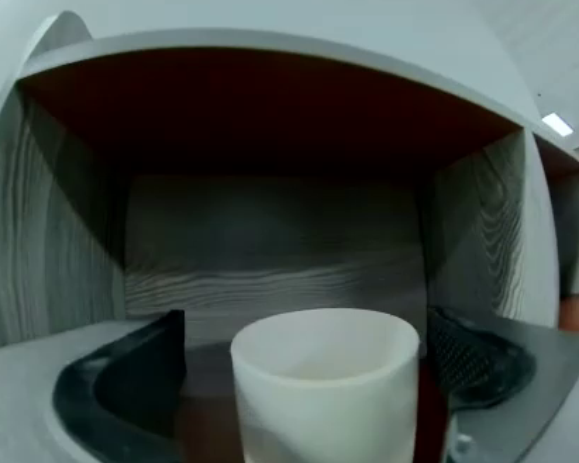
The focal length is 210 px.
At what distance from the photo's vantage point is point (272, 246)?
0.19 meters

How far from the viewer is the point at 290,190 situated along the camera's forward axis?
0.651 ft

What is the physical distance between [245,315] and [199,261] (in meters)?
0.06

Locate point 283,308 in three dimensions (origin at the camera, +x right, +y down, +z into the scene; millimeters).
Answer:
(-5, 70, 188)

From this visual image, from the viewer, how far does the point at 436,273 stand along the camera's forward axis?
202 millimetres

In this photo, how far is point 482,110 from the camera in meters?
0.08

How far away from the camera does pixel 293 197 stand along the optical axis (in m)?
0.20

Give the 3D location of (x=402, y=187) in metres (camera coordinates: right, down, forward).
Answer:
(0.130, -0.049, 0.222)

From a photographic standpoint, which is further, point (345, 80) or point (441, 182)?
point (441, 182)

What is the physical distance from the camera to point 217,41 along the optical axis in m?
0.06

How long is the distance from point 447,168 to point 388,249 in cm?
10.4

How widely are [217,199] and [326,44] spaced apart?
0.15 metres

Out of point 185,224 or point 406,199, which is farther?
point 406,199

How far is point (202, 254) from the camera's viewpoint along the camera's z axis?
0.18 meters

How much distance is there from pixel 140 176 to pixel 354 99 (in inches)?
7.52

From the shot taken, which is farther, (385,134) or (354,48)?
(385,134)

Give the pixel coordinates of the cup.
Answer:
(327, 411)

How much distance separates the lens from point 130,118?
0.09m
